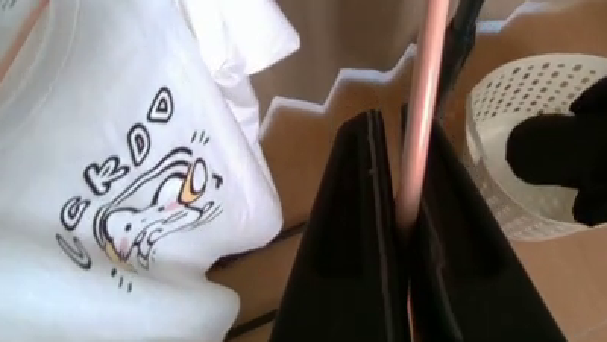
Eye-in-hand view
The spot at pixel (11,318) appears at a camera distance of 36 cm.
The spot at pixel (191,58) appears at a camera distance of 46 cm.
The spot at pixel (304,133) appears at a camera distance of 131 cm.
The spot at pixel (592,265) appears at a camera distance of 116 cm.
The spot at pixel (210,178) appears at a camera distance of 56 cm.
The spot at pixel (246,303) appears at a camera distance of 119 cm.
